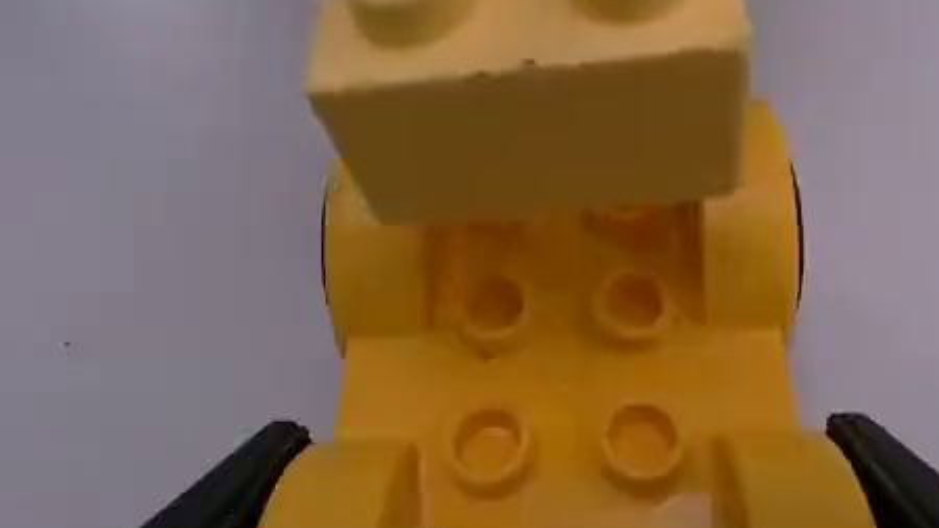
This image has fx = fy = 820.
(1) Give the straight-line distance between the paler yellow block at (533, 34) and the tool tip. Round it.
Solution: Close to 6 cm.
